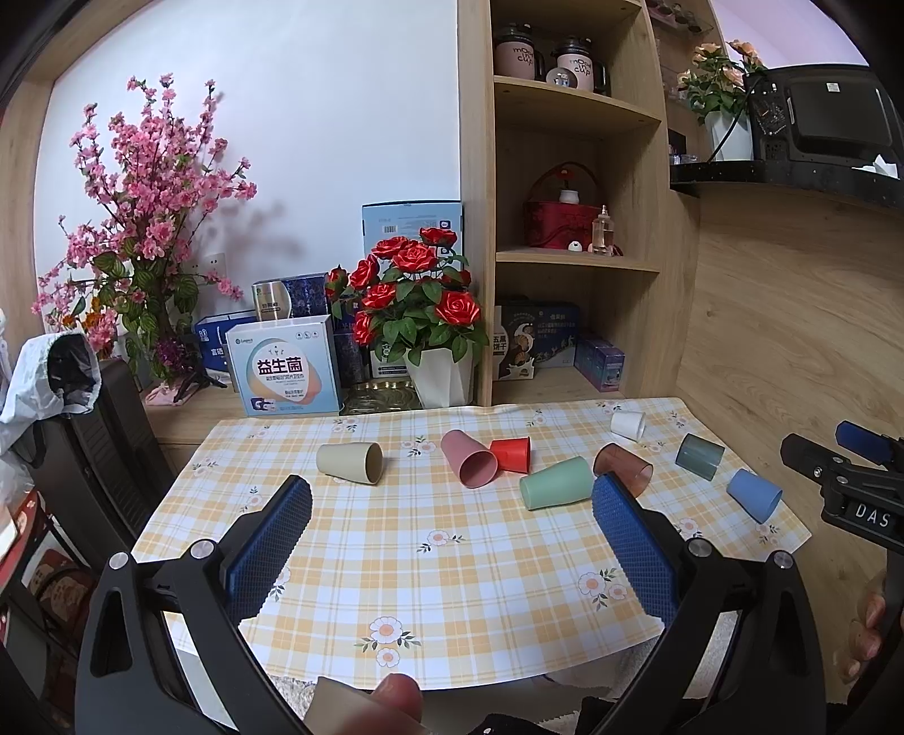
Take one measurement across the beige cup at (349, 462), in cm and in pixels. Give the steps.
Real size: about 6.3 cm
Opposite edges: (349, 442), (349, 480)
Apparent size = 480 - 442 = 38 px
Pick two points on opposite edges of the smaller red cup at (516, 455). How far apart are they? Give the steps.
Real size: about 5.9 cm
Opposite edges: (495, 455), (529, 455)
Apparent size = 529 - 495 = 34 px
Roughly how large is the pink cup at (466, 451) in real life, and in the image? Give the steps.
Real size: about 11.1 cm
Opposite edges: (453, 430), (486, 483)
Apparent size = sqrt((486 - 453)^2 + (483 - 430)^2) = 62 px
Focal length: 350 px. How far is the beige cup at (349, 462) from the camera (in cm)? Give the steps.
Distance from the camera = focal length * real size / apparent size = 350 * 6.3 / 38 = 58.0 cm
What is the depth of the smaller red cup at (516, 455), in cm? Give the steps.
Distance from the camera = focal length * real size / apparent size = 350 * 5.9 / 34 = 60.7 cm
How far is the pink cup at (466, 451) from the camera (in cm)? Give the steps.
Distance from the camera = focal length * real size / apparent size = 350 * 11.1 / 62 = 62.7 cm
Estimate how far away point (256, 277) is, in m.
0.955
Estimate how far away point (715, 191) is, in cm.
55.2
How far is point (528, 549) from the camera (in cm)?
43.8
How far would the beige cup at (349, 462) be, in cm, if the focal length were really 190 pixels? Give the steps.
Distance from the camera = focal length * real size / apparent size = 190 * 6.3 / 38 = 31.5 cm
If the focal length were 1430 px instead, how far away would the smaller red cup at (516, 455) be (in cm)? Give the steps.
Distance from the camera = focal length * real size / apparent size = 1430 * 5.9 / 34 = 248.1 cm
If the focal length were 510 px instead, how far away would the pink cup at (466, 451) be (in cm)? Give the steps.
Distance from the camera = focal length * real size / apparent size = 510 * 11.1 / 62 = 91.3 cm
